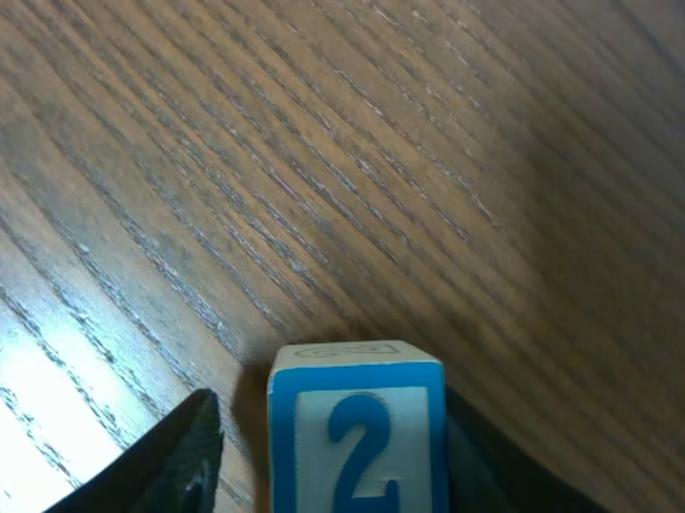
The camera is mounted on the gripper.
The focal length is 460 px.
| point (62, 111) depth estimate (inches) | 4.2 |
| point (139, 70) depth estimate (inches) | 4.3 |
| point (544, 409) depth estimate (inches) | 4.4 |
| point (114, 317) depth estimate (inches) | 4.1 |
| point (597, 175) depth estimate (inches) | 4.6 |
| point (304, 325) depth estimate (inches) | 4.3 |
